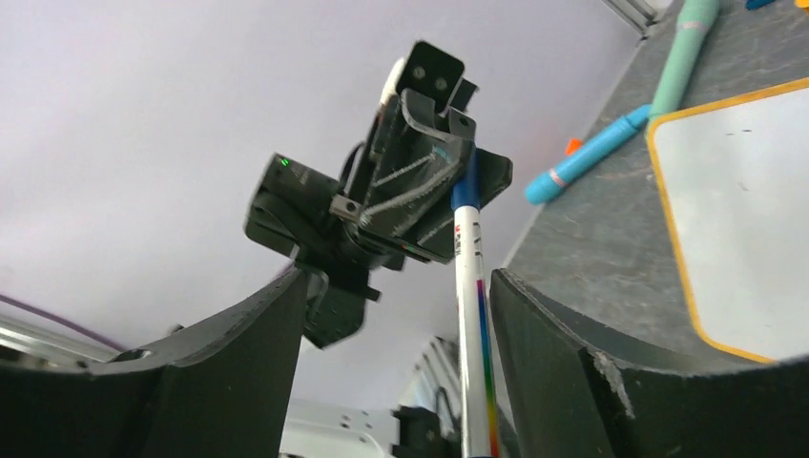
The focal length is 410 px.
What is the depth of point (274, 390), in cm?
10.6
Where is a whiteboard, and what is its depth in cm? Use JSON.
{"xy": [729, 147], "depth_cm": 29.3}
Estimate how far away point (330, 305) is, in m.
0.34
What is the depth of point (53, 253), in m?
0.68
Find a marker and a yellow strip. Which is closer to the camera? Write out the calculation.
Marker: at (546, 186), depth ≈ 69.6 cm
Yellow strip: at (757, 94), depth ≈ 26.6 cm
Comparison: 26.6 < 69.6
Closer to the camera: yellow strip
